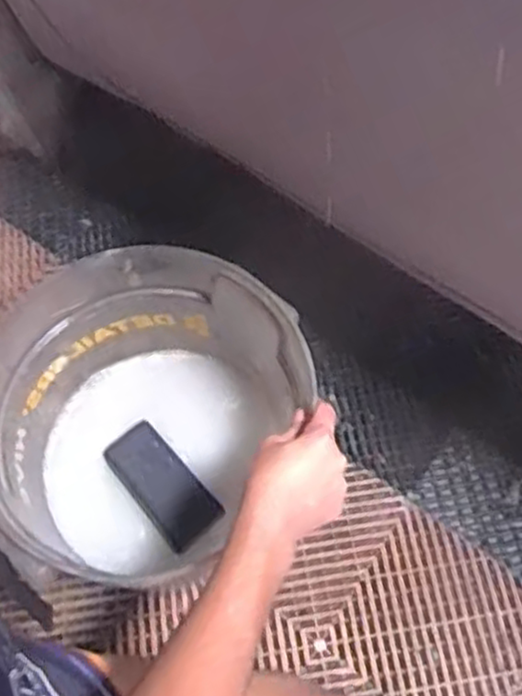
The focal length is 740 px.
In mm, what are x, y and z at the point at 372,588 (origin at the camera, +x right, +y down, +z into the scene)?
(130, 278, 879)

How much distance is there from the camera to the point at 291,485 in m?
0.587

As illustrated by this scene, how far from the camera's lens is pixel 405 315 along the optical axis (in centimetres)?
99.7

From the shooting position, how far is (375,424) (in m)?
0.967

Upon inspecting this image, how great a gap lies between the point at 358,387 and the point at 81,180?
50.5cm

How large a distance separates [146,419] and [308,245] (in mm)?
358

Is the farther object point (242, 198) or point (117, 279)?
point (242, 198)

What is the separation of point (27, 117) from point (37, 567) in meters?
0.692

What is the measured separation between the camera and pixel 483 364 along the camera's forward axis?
0.973 metres

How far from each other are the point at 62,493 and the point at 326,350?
39.3 cm

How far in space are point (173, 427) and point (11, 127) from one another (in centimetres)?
53.0

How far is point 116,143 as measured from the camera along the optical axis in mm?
1060

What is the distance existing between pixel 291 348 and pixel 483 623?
1.343ft

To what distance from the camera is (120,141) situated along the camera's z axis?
3.472ft

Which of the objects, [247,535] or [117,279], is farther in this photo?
[117,279]

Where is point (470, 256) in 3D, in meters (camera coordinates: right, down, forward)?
(0.208, -0.091, 0.722)

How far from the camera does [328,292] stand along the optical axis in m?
1.021

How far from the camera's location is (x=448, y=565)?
35.08 inches

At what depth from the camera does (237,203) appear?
1.052 m

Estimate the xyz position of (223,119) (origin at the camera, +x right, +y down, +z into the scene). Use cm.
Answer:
(-4.2, -25.7, 81.5)

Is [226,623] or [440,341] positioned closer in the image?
[226,623]

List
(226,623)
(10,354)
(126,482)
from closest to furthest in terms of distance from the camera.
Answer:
(226,623) < (10,354) < (126,482)

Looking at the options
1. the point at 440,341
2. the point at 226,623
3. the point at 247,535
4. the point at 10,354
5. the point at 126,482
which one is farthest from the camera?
the point at 440,341
